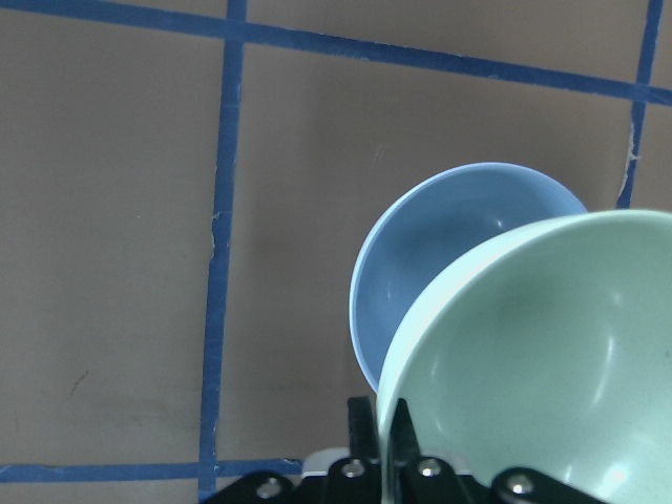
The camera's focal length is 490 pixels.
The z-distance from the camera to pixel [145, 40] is 9.5 inches.
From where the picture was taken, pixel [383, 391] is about 6.0 inches away.
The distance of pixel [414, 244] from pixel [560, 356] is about 3.7 inches.
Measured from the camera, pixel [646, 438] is 7.5 inches away.
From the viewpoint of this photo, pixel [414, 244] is 10.4 inches away.
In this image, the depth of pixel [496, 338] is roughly 7.7 inches.
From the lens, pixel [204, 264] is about 10.3 inches away.
